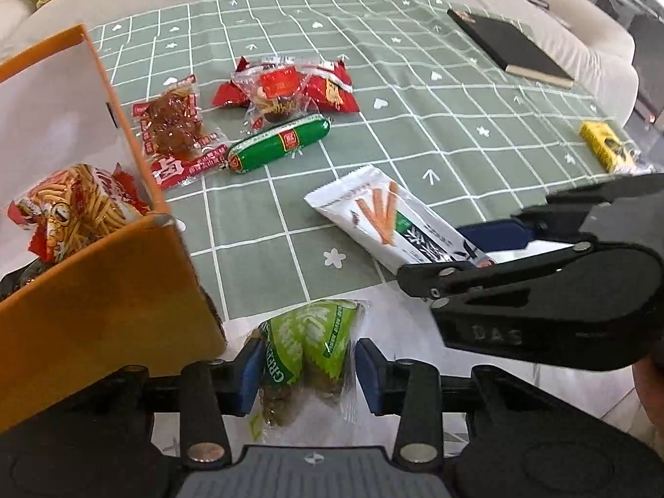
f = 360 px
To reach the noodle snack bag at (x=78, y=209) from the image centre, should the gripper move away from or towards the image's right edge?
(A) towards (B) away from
(B) away from
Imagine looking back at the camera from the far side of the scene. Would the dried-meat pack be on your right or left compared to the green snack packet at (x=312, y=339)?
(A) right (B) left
(A) right
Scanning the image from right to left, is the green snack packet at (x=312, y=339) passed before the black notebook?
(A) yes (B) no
(B) no
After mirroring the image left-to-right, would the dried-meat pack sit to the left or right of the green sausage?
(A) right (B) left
(A) right
